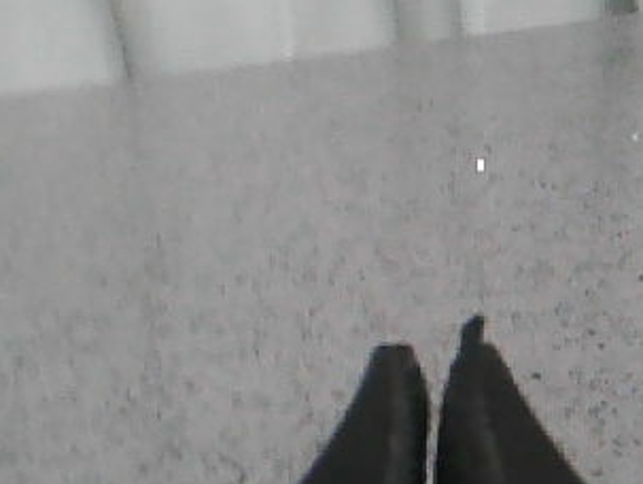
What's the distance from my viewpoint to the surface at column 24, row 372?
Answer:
About 33.1 cm
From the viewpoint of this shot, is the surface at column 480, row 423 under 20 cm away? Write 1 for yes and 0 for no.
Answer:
1
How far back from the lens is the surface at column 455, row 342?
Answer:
About 31.4 cm
